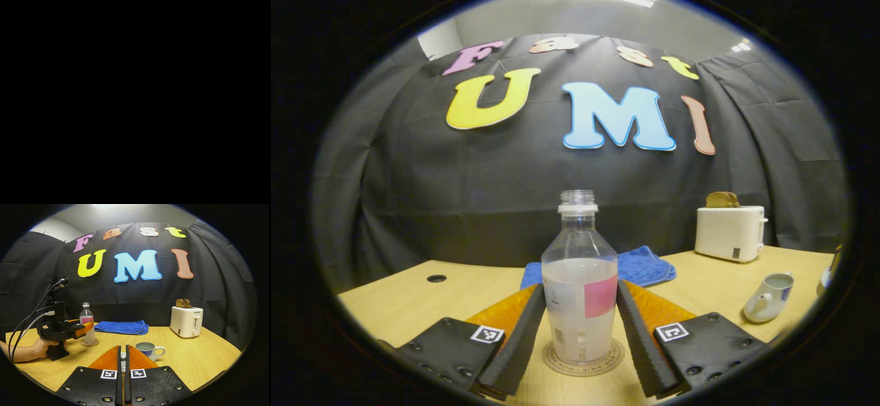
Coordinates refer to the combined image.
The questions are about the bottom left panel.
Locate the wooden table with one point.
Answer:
[195, 361]

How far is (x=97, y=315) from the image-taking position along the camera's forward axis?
0.67 m

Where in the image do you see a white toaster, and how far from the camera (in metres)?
[186, 322], 0.361 metres

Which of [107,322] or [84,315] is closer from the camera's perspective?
[84,315]

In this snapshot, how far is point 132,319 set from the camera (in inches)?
24.78

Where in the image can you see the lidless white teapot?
(148, 348)

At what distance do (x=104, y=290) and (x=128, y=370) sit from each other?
64.0cm

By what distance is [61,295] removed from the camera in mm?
650

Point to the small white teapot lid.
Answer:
(123, 357)

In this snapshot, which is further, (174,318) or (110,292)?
(110,292)

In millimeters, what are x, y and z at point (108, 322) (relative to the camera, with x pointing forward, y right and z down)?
(594, -181, 141)

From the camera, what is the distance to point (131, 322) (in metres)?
0.61

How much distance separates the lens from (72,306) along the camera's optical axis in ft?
2.14

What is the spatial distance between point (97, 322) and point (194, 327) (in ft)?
2.21

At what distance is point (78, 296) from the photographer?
65.2 cm

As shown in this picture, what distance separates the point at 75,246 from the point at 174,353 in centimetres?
132.9

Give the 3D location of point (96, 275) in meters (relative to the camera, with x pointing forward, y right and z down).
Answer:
(0.634, -0.295, -0.269)

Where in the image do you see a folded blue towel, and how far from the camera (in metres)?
(123, 327), 0.529 metres

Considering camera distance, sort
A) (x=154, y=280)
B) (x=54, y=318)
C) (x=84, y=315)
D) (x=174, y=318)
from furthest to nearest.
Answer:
1. (x=154, y=280)
2. (x=174, y=318)
3. (x=84, y=315)
4. (x=54, y=318)

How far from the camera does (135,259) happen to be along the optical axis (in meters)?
0.60

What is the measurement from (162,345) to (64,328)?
36.7 centimetres

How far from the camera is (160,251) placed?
57.2 cm
